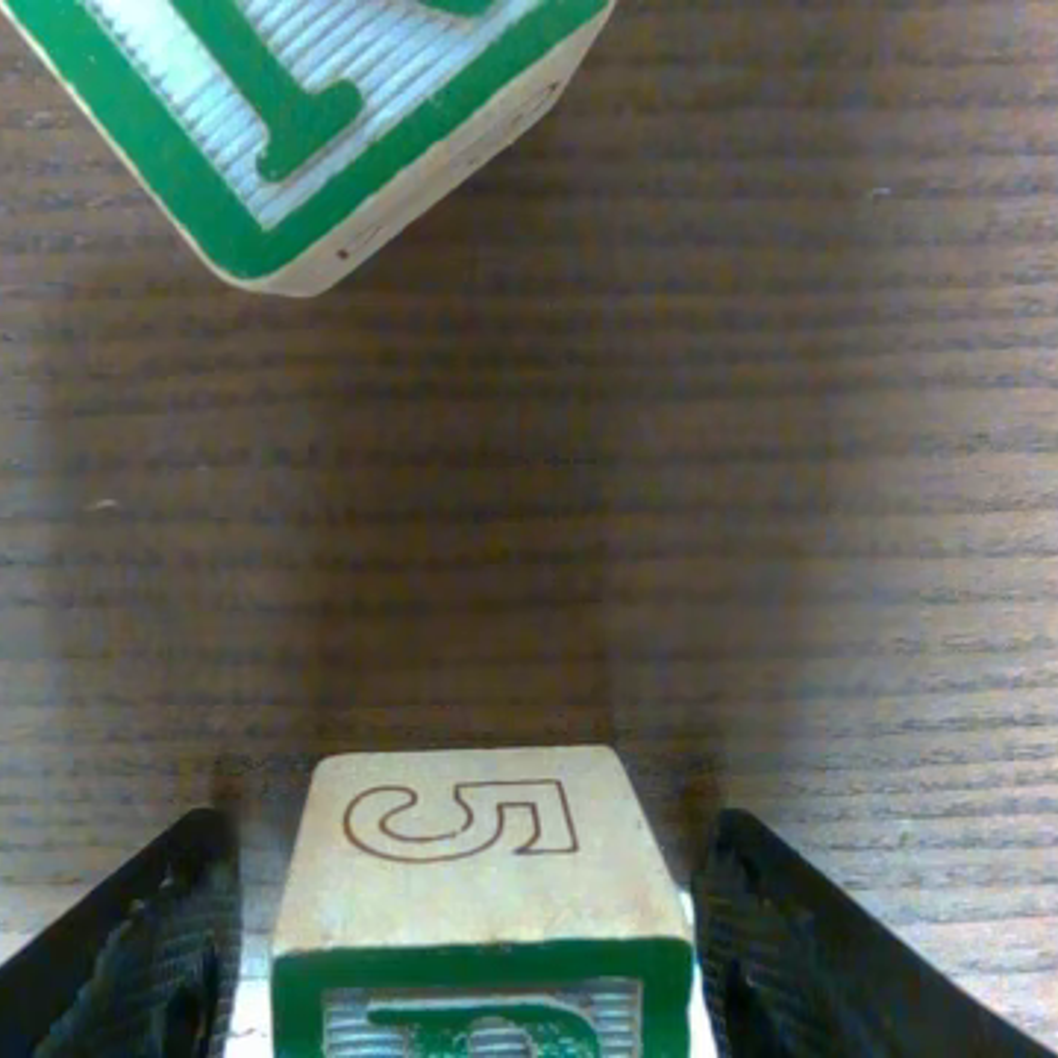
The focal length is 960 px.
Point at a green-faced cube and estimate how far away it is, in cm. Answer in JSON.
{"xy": [480, 936], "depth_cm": 6.7}
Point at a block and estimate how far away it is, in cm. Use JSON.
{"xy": [295, 116], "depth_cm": 5.4}
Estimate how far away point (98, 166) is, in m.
0.082
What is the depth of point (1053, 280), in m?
0.087
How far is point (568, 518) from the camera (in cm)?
9.0
